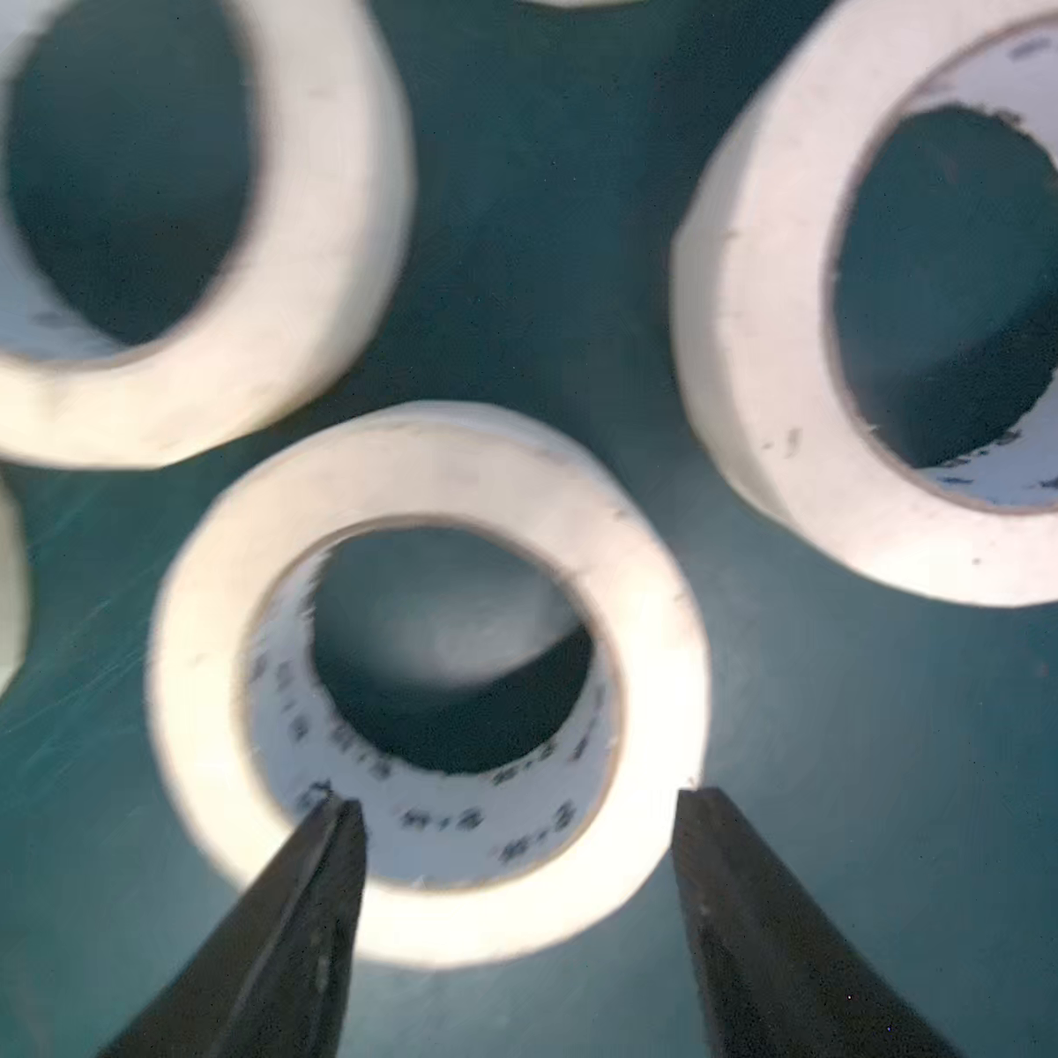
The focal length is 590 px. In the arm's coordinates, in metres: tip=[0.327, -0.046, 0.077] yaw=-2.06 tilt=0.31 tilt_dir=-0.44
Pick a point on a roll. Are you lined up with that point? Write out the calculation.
Roll: pixel (509, 853)
Going straight down, the gripper lands at: (508, 673)
Error right in the image: about 0.000 m
Error up in the image: about -0.026 m
Image right, in the arm's axes = (cos(yaw), sin(yaw)) = (cos(-2.06), sin(-2.06)) = (-0.470, -0.883)
Image up, in the arm's axes = (-sin(yaw), cos(yaw)) = (0.883, -0.470)
Move = error right * image right + error up * image up = 0.000 * (-0.470, -0.883) + (-0.026) * (0.883, -0.470) = (-0.023, 0.012) m
Goal = tip + move = (0.327, -0.046) + (-0.023, 0.012) = (0.304, -0.034) m
Length of the move = sqrt((-0.023)^2 + 0.012^2) = 0.026 m
Lined up (within 0.02 m)? 0.026 >= 0.02, so no
